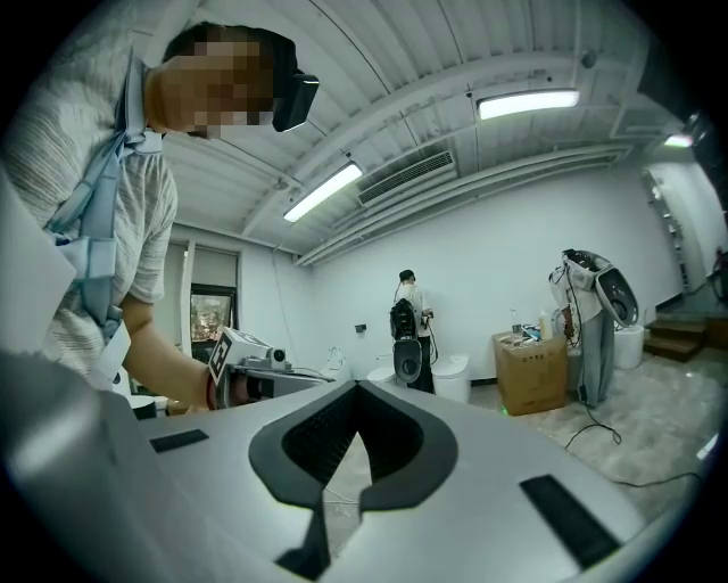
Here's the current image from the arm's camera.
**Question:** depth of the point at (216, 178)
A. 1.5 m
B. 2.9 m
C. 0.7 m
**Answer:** A

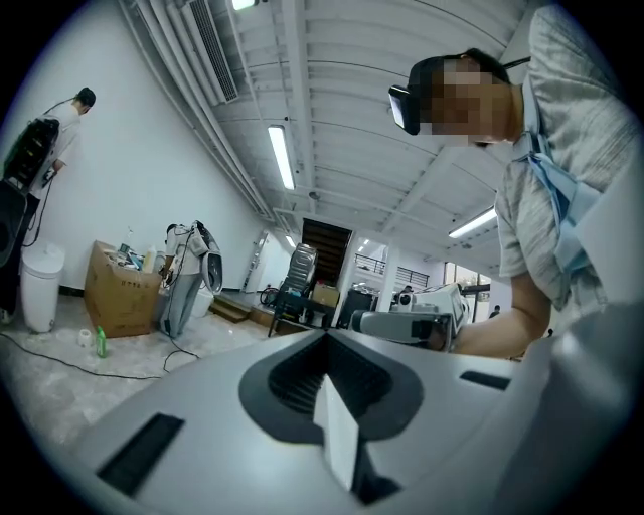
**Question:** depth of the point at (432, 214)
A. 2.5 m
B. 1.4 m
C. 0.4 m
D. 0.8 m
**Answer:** A

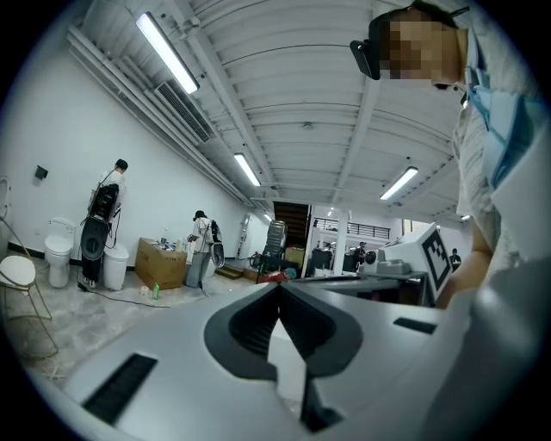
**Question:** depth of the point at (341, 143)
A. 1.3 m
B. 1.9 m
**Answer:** B

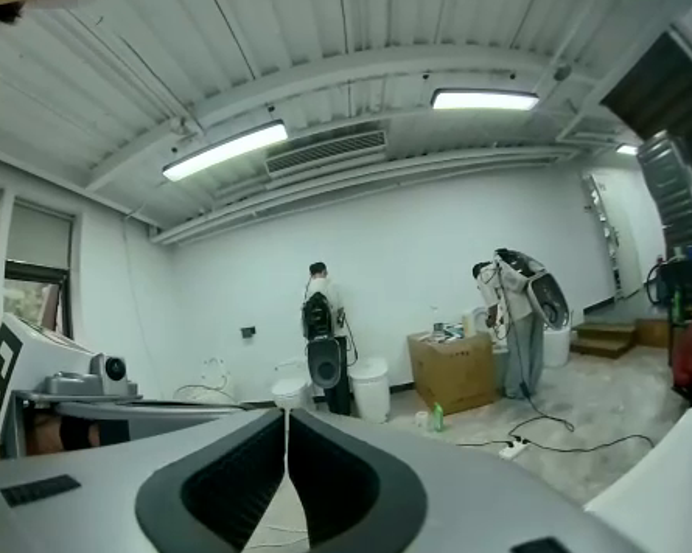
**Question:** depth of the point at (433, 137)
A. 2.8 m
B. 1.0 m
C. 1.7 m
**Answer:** A

